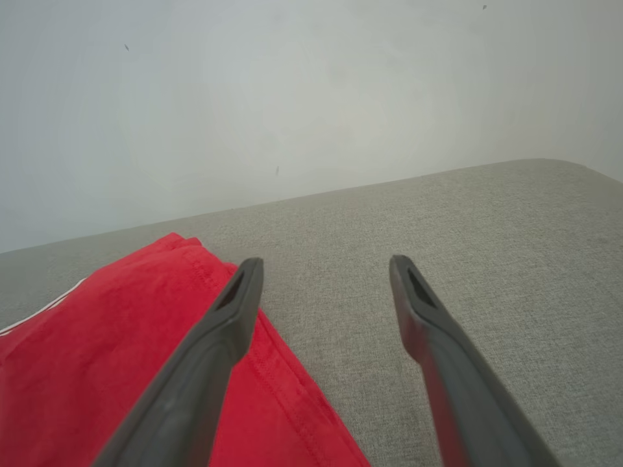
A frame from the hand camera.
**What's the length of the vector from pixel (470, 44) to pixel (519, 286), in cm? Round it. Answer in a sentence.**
The straight-line distance between pixel (470, 44) and pixel (519, 286) is 42 centimetres.

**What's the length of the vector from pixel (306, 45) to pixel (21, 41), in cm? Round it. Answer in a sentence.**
The straight-line distance between pixel (306, 45) and pixel (21, 41) is 44 centimetres.

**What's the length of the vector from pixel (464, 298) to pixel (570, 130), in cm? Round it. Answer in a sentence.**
The straight-line distance between pixel (464, 298) and pixel (570, 130) is 50 centimetres.

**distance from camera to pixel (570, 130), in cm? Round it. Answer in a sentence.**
The camera sees pixel (570, 130) at a depth of 51 centimetres.

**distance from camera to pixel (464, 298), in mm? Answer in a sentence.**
The camera sees pixel (464, 298) at a depth of 213 millimetres.

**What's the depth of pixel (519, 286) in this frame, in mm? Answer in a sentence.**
Pixel (519, 286) appears at a camera distance of 213 millimetres.

